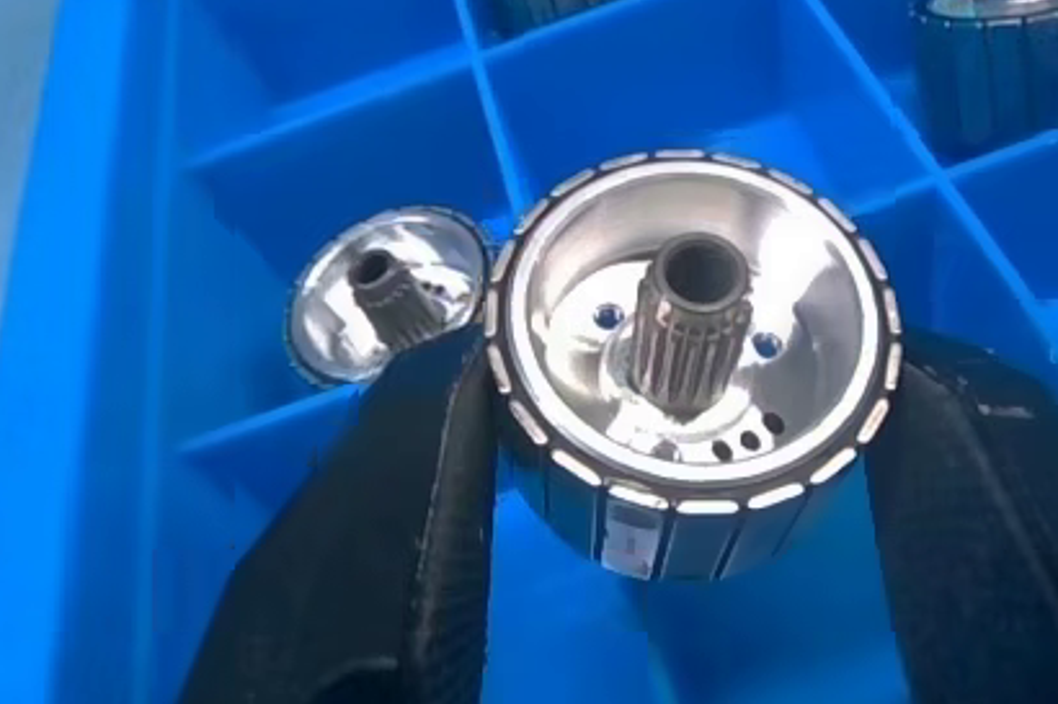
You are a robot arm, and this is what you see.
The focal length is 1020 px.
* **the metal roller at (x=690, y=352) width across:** 0.039 m
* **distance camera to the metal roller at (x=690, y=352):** 0.093 m
